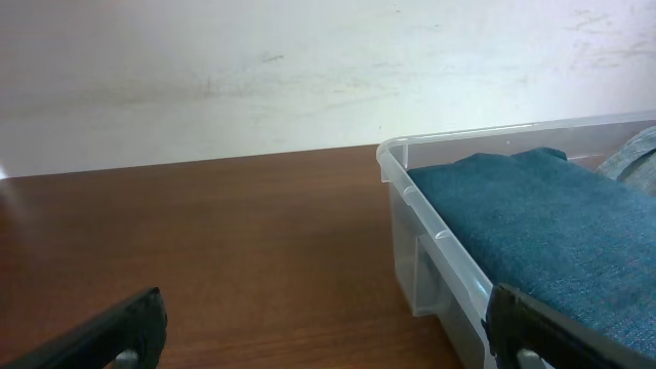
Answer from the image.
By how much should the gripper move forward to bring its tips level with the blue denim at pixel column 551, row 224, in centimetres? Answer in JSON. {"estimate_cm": 10.4}
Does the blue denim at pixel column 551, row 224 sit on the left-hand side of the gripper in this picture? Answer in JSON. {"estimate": false}
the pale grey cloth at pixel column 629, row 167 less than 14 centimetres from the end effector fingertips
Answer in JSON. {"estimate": false}
